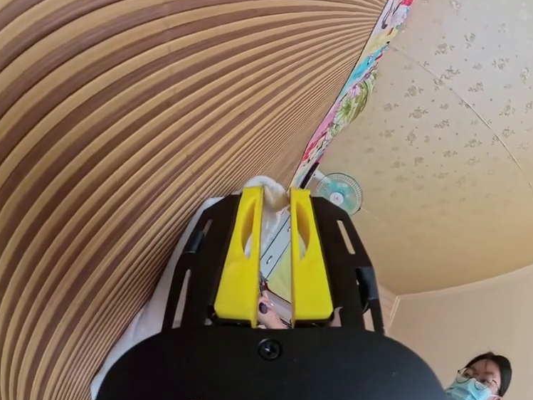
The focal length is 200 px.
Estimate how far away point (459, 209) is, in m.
1.06
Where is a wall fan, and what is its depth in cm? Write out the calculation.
Position in the image: (341, 190)
Endpoints: (320, 179), (362, 202)
Apparent size = sqrt((362 - 320)**2 + (202 - 179)**2) = 48 px
Actual size ~ 31.6 cm
Distance = focal length * actual size / apparent size = 200 * 31.6 / 48 = 131.7 cm
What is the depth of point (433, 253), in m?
1.49
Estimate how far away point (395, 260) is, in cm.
193.0
